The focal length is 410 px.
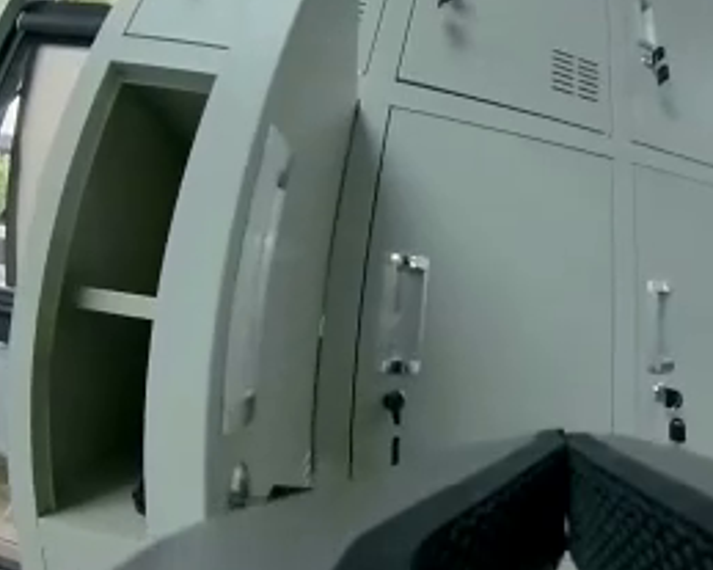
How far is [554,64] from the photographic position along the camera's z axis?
16.27 inches

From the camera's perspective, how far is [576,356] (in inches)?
15.06

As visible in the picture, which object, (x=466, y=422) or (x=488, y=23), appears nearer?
(x=466, y=422)

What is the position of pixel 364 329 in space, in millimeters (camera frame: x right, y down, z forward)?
(7, 39, 386)

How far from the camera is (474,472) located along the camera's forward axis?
0.320ft

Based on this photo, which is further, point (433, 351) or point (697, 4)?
point (697, 4)

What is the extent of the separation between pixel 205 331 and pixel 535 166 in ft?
1.239

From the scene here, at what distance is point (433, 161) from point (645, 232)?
264mm

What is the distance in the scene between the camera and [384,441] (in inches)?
14.84

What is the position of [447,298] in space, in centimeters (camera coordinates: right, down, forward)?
(8.2, 1.4, 38.9)

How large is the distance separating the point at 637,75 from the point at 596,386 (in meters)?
0.415

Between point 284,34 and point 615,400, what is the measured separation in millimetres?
434

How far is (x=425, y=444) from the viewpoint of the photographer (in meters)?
0.376

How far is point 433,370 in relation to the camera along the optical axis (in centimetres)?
38.3

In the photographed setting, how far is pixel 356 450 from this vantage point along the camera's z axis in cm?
37.7

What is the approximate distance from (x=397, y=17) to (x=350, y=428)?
416 millimetres

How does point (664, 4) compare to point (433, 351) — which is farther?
point (664, 4)

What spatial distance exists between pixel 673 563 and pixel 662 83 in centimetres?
59.8

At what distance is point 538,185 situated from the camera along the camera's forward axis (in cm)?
39.9

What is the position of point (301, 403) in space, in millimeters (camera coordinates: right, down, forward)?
(-42, 85, 323)

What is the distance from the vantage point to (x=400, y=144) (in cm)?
40.1
